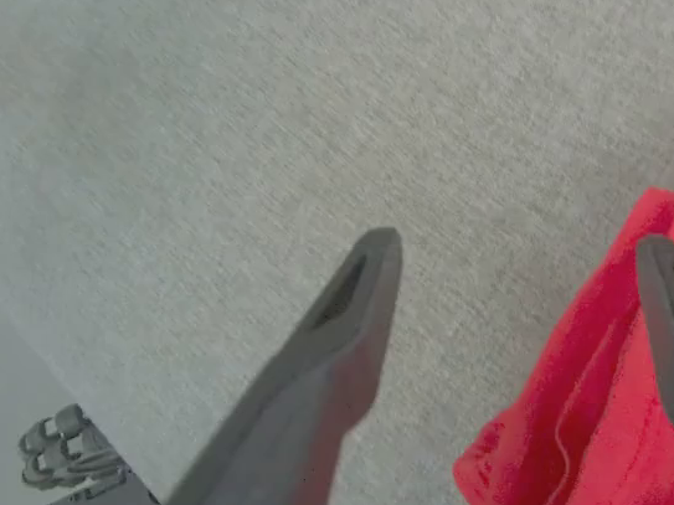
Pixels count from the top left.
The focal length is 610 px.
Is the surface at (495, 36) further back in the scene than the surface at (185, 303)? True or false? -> false
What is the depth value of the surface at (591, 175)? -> around 6.6 inches
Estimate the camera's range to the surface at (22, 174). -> around 11.9 inches
